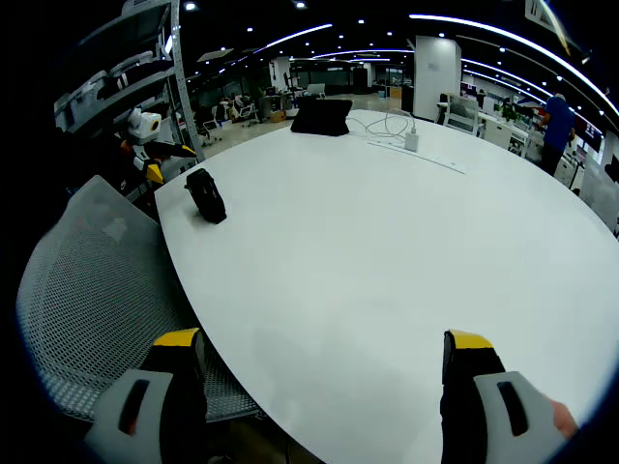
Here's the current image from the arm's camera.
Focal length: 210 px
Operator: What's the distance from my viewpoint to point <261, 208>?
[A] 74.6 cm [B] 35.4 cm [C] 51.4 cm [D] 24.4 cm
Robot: [B] 35.4 cm
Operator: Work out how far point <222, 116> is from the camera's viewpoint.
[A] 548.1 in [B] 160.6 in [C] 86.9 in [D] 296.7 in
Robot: [B] 160.6 in
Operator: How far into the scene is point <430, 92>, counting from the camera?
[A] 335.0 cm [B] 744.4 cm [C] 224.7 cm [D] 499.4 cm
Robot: [A] 335.0 cm
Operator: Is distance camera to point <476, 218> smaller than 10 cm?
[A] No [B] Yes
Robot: [A] No
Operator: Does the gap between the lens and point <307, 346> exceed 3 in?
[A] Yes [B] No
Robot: [A] Yes
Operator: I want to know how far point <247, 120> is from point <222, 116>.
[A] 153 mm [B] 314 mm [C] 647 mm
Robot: [C] 647 mm
